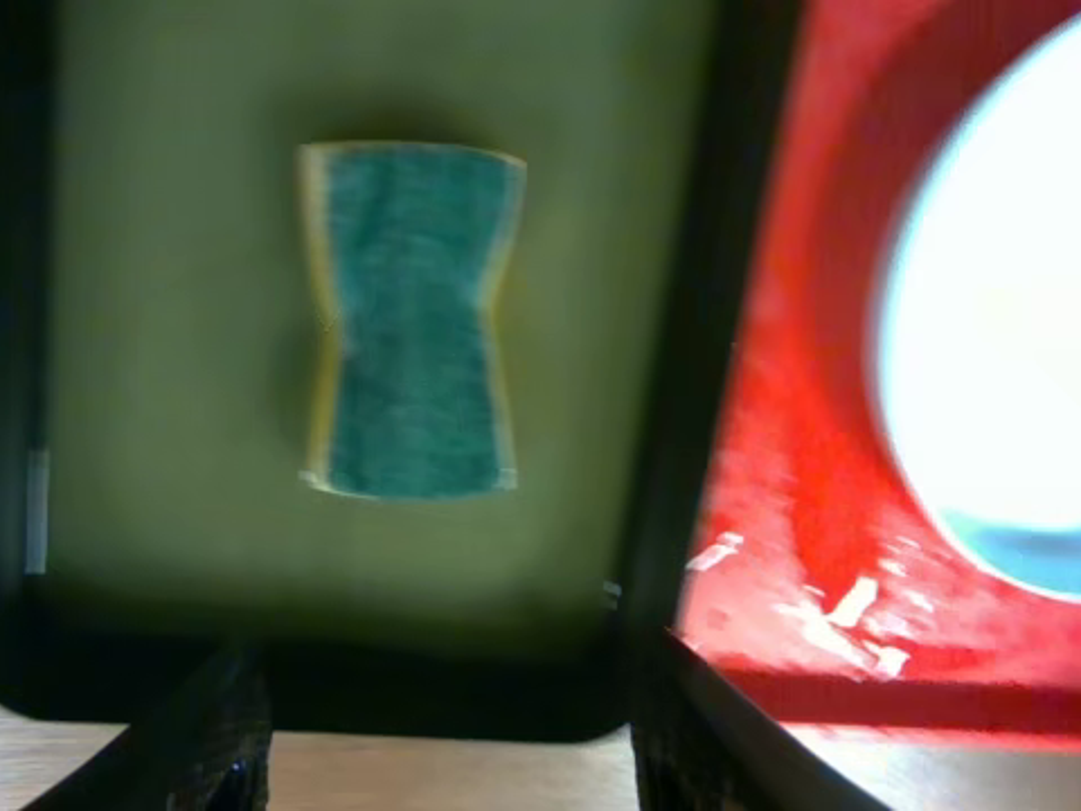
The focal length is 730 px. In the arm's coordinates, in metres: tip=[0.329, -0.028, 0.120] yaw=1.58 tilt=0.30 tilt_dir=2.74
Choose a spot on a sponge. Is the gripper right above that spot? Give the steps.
Sponge: pixel (413, 203)
Spot straight below the gripper: (408, 464)
Error right in the picture ≈ 0.002 m
Error up in the picture ≈ 0.067 m
Picture right, in the arm's axes = (cos(yaw), sin(yaw)) = (cos(1.58), sin(1.58)) = (-0.009, 1.000)
Picture up, in the arm's axes = (-sin(yaw), cos(yaw)) = (-1.000, -0.009)
Move = error right · picture right + error up · picture up = 0.002 · (-0.009, 1.000) + 0.067 · (-1.000, -0.009) = (-0.067, 0.001) m
Target = tip + move = (0.329, -0.028) + (-0.067, 0.001) = (0.262, -0.027) m
Distance to move = √((-0.067)² + 0.001²) = 0.067 m
Lined up (within 0.02 m)? 0.067 ≥ 0.02, so no
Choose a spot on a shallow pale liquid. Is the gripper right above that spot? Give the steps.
Shallow pale liquid: pixel (201, 548)
Spot straight below the gripper: (408, 464)
Error right in the picture ≈ -0.060 m
Error up in the picture ≈ -0.032 m
Picture right, in the arm's axes = (cos(yaw), sin(yaw)) = (cos(1.58), sin(1.58)) = (-0.009, 1.000)
Picture up, in the arm's axes = (-sin(yaw), cos(yaw)) = (-1.000, -0.009)
Move = error right · picture right + error up · picture up = -0.060 · (-0.009, 1.000) + (-0.032) · (-1.000, -0.009) = (0.033, -0.060) m
Target = tip + move = (0.329, -0.028) + (0.033, -0.060) = (0.362, -0.088) m
Distance to move = √(0.033² + (-0.060)²) = 0.068 m
Lined up (within 0.02 m)? 0.068 ≥ 0.02, so no
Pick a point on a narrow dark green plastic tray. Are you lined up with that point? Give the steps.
Narrow dark green plastic tray: pixel (61, 672)
Spot straight below the gripper: (408, 464)
Error right in the picture ≈ -0.100 m
Error up in the picture ≈ -0.065 m
Picture right, in the arm's axes = (cos(yaw), sin(yaw)) = (cos(1.58), sin(1.58)) = (-0.009, 1.000)
Picture up, in the arm's axes = (-sin(yaw), cos(yaw)) = (-1.000, -0.009)
Move = error right · picture right + error up · picture up = -0.100 · (-0.009, 1.000) + (-0.065) · (-1.000, -0.009) = (0.066, -0.099) m
Target = tip + move = (0.329, -0.028) + (0.066, -0.099) = (0.395, -0.127) m
Distance to move = √(0.066² + (-0.099)²) = 0.119 m
Lined up (within 0.02 m)? 0.119 ≥ 0.02, so no
